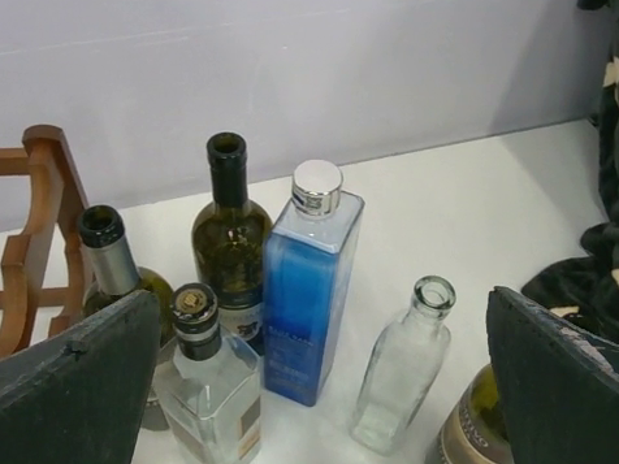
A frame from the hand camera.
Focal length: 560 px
Q: Side of the olive-green wine bottle at (x=233, y=224) with respect to the end effector: left or right?
A: Hmm, left.
Q: How far to the side of the end effector does the blue bottle at (x=314, y=237) lie?
A: For the blue bottle at (x=314, y=237): 7mm left.
Q: What is the remaining forward travel for the fingers to reach the blue bottle at (x=314, y=237)?
A: 166mm along the approach axis.
Q: Please estimate how far the olive-green wine bottle at (x=233, y=224) lies ahead of the gripper tips along its pointing axis.
A: 224mm ahead.
